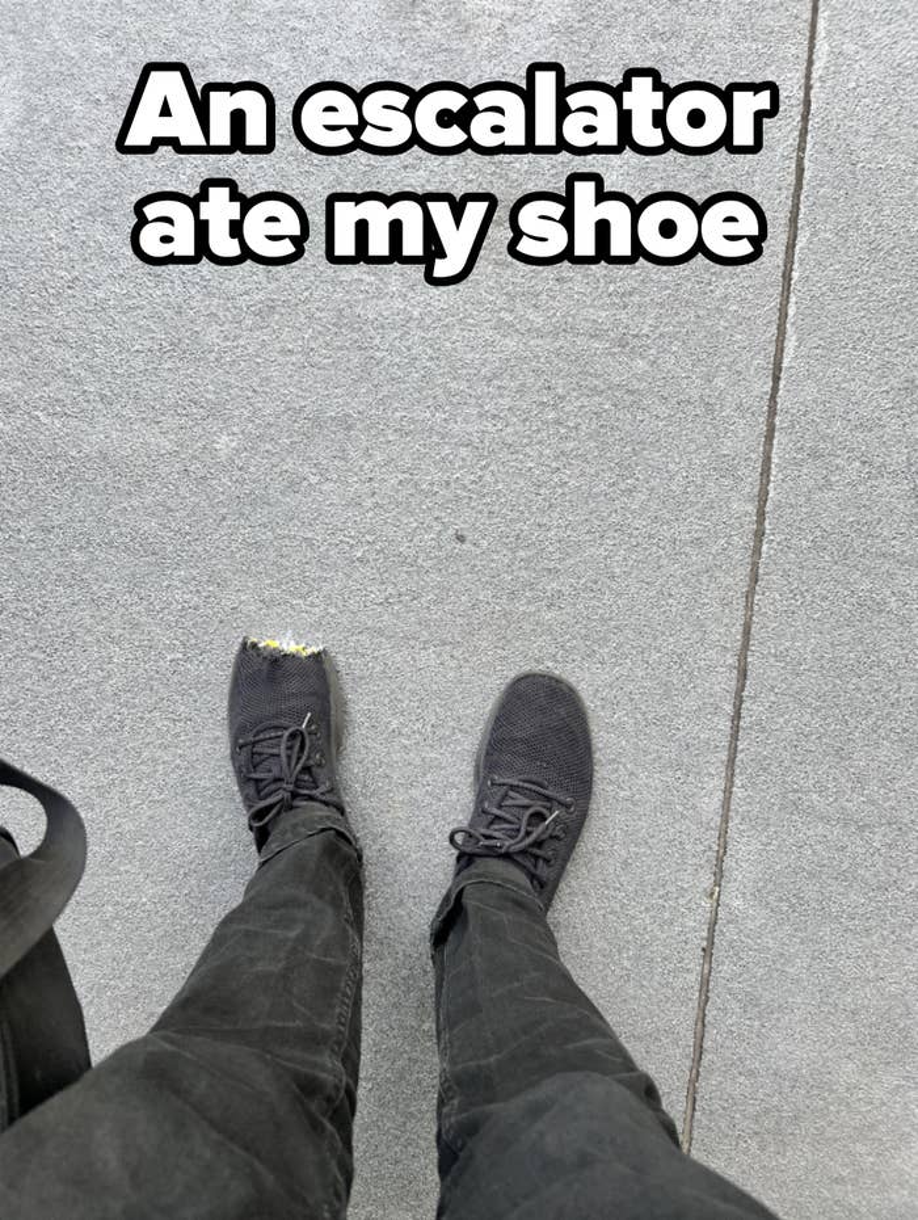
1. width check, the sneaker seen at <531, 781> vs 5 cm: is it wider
yes
